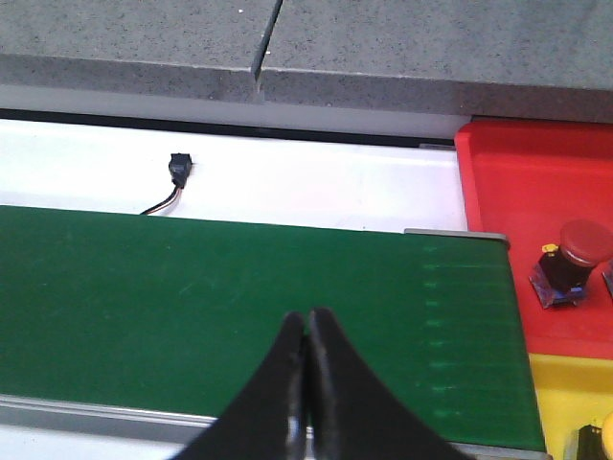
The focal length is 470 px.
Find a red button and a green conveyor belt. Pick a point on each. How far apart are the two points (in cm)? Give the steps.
Red button: at (586, 241), depth ~ 34.5 cm
Green conveyor belt: at (146, 311), depth ~ 32.7 cm
Difference across the image ~ 31.8 cm
Depth difference = 34.5 - 32.7 = 1.8 cm
Total distance = sqrt(difference across the image**2 + depth difference**2) = sqrt(31.8**2 + 1.8**2) = 31.9 cm
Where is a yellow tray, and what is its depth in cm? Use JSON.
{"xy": [573, 385], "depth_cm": 35.0}
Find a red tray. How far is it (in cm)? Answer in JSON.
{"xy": [533, 176], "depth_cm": 48.7}
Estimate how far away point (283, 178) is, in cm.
49.7
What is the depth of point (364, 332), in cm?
31.5
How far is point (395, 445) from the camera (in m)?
0.063
